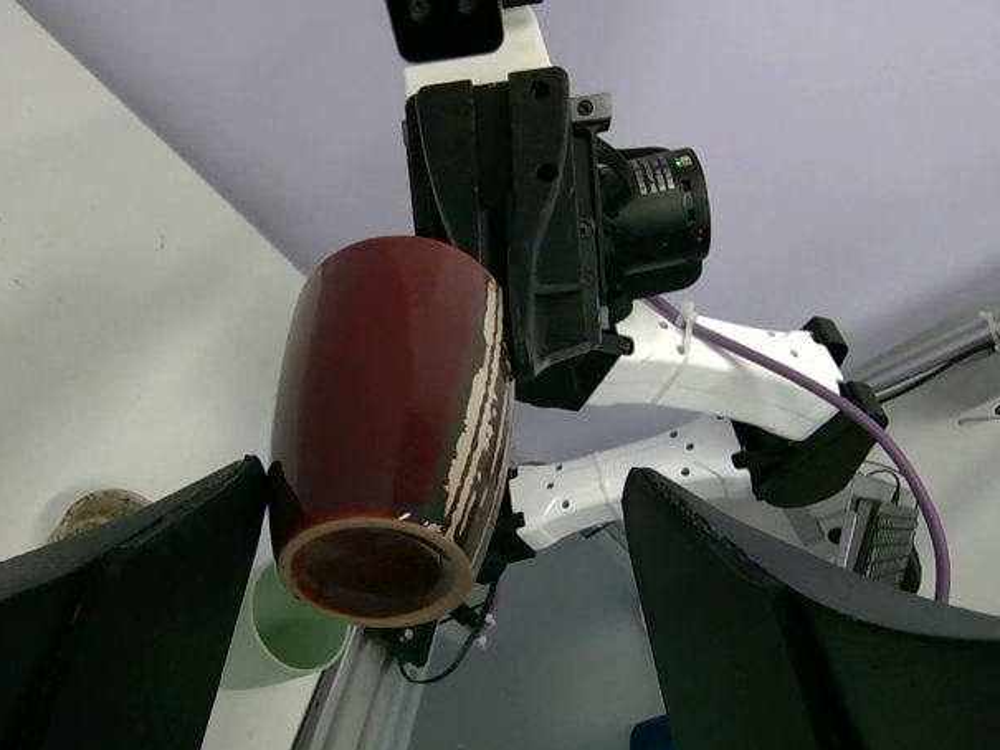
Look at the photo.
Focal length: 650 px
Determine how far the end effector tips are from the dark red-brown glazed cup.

Distance is 2.4 cm.

